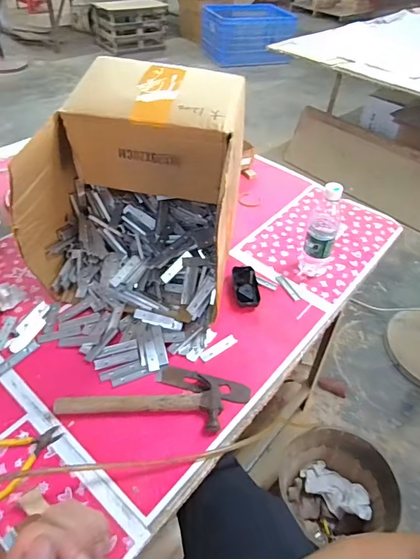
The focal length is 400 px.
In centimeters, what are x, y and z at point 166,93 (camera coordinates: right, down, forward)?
(-7.2, -30.4, 64.4)

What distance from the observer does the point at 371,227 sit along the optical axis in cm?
99.9

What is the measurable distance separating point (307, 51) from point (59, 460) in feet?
6.98

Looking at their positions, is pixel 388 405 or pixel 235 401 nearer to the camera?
pixel 235 401

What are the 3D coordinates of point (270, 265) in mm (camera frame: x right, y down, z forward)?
(140, -33, 918)

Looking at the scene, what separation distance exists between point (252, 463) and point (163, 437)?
1.894 feet

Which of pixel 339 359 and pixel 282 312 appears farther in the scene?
pixel 339 359

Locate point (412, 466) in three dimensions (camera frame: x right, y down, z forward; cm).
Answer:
(59.7, 55.2, 117.6)

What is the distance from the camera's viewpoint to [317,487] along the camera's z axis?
1.08m

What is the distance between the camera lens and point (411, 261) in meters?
1.88

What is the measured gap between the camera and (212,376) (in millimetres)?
714

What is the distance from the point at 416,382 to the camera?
139.6 centimetres

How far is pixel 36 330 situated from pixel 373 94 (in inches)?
101.60

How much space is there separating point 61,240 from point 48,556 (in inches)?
25.69

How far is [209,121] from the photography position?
0.62m

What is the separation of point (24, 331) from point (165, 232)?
0.34m

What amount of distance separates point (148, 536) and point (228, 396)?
234 mm

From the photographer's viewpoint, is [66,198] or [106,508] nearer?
[106,508]

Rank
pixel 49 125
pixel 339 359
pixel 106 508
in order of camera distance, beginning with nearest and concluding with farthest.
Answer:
pixel 106 508, pixel 49 125, pixel 339 359

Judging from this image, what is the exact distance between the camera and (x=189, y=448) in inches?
24.55

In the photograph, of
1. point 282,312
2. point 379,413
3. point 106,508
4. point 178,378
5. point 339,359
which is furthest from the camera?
point 339,359

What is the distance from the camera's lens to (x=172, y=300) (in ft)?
2.68

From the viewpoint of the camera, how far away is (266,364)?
73.9cm
